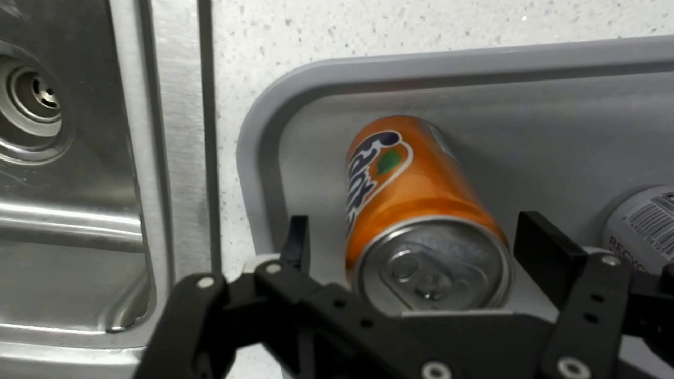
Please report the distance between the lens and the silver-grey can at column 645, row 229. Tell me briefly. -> The silver-grey can at column 645, row 229 lies at roughly 20.4 cm from the camera.
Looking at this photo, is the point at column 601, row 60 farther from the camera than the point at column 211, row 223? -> no
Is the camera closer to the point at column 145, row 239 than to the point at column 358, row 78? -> no
